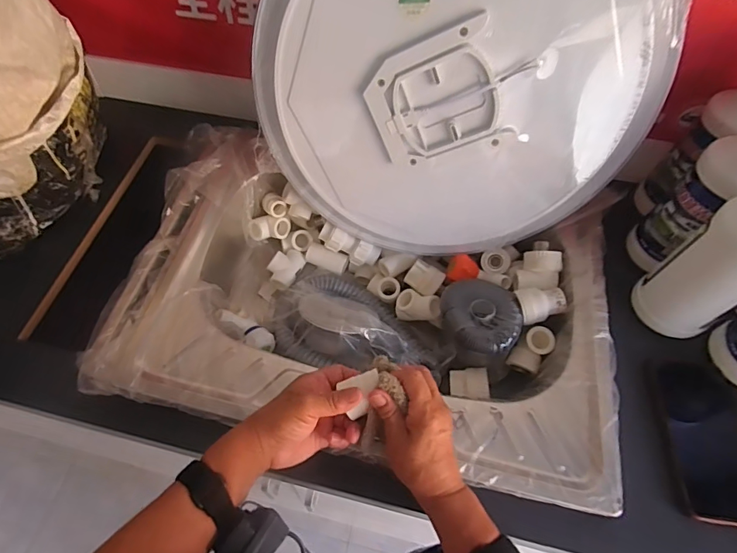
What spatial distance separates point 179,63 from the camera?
0.71 meters

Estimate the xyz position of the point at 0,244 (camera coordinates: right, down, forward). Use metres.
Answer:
(-0.470, -0.041, 0.527)

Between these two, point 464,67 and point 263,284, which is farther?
point 263,284

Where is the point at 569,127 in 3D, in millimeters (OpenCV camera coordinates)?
(222, -166, 516)

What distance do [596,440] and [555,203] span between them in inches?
10.80

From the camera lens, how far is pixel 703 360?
555mm

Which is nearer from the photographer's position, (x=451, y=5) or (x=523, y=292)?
(x=451, y=5)

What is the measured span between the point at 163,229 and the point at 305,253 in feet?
0.71

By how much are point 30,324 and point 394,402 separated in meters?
0.46

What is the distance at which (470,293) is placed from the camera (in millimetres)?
601

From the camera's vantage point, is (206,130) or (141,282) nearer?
(141,282)

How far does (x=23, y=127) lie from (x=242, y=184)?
280 mm

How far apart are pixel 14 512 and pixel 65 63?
1285 mm

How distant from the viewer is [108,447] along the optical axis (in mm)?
1199

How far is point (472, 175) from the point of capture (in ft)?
1.92

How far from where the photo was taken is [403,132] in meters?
0.52

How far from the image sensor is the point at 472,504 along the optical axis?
0.40 metres

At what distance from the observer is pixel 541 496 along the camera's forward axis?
44.7cm

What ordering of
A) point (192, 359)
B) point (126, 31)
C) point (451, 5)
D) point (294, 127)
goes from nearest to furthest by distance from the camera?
point (451, 5) < point (192, 359) < point (294, 127) < point (126, 31)

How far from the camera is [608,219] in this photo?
0.68 meters

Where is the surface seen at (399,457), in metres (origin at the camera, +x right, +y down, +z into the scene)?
(0.027, 0.164, 0.406)

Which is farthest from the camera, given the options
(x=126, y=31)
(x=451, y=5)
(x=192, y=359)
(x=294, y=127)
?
(x=126, y=31)

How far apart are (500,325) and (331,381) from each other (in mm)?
235
